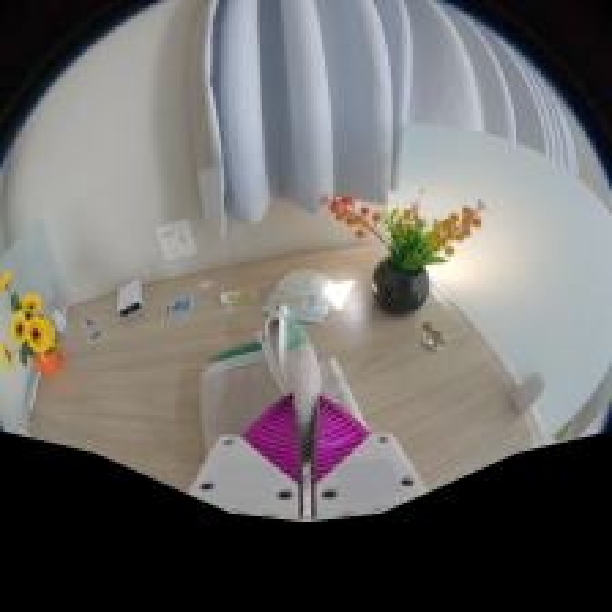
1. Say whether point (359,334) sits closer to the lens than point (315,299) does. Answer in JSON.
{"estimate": true}
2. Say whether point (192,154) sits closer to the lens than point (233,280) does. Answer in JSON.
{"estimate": true}
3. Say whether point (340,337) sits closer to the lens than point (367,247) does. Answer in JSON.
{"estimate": true}
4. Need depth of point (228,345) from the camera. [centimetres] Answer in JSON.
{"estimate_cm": 35.5}
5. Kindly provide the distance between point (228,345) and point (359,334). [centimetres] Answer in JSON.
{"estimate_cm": 20.4}
